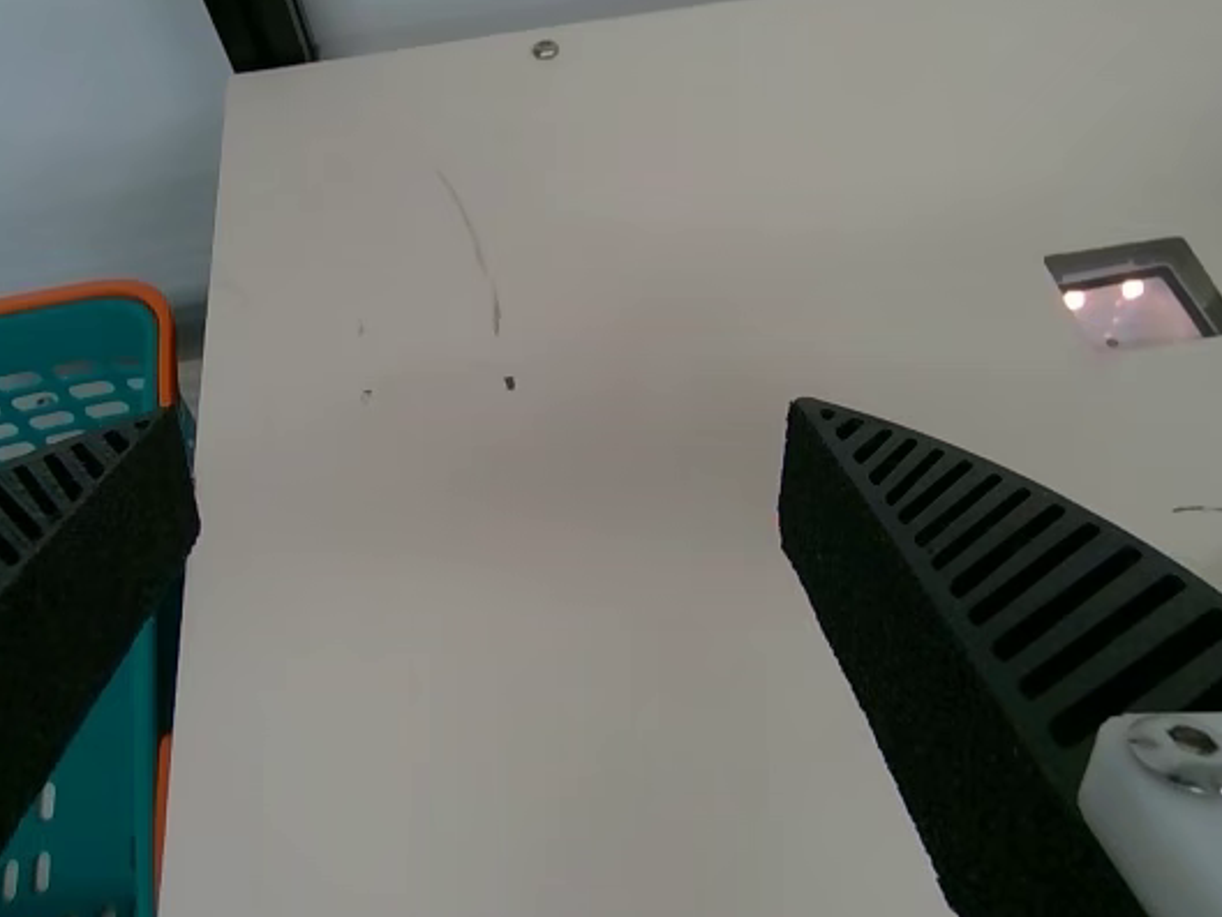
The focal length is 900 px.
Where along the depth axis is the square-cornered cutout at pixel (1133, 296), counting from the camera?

Maybe 0.369 m.

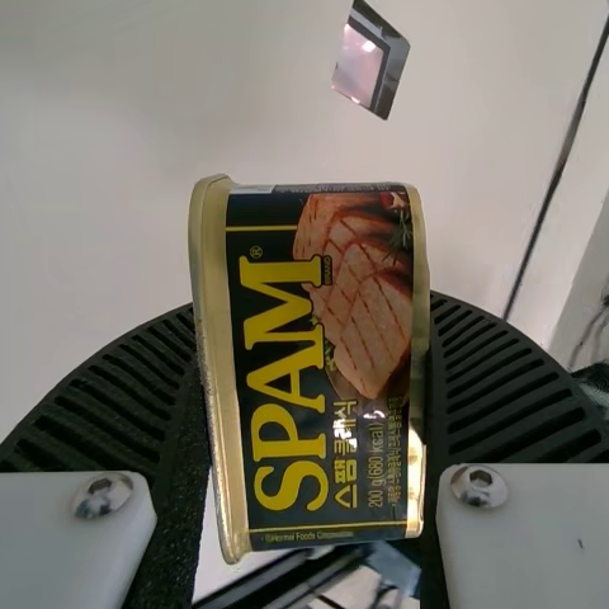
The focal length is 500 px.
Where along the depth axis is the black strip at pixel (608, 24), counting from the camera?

Maybe 0.590 m.

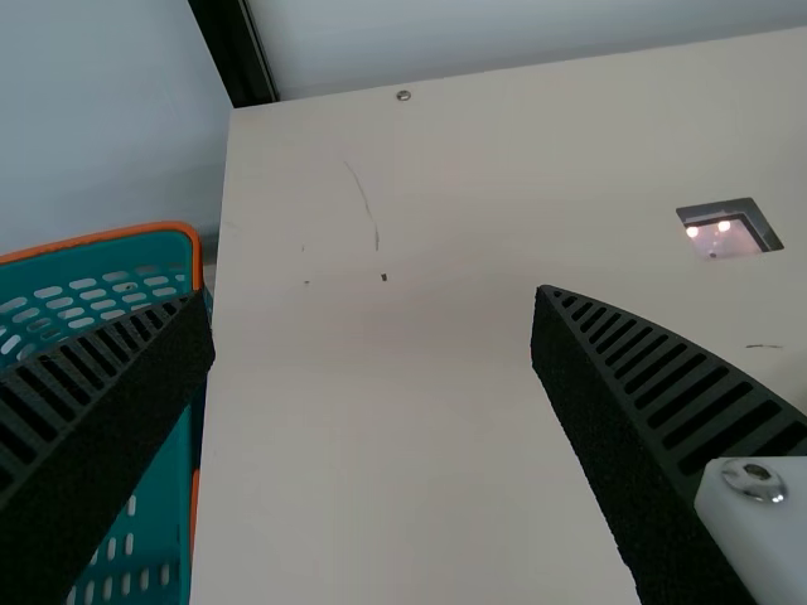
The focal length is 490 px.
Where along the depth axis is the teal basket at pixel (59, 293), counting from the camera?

Maybe 0.495 m.

